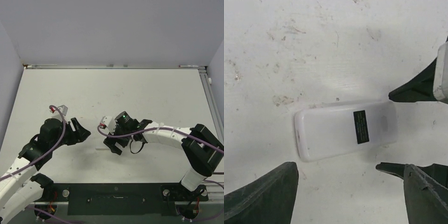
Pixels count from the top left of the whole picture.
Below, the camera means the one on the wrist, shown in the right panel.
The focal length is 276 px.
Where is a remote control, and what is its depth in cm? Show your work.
Position in the image: (344, 131)
Edge pixels: (341, 102), (351, 152)
Span in pixels = sqrt((351 - 341)^2 + (152 - 102)^2) = 51 px
Physical span ≈ 5.7 cm
Depth = focal length * physical span / span in pixels = 276 * 5.7 / 51 = 30.8 cm
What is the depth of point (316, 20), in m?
0.301
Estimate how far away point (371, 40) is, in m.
0.347
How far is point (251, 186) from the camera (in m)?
0.106
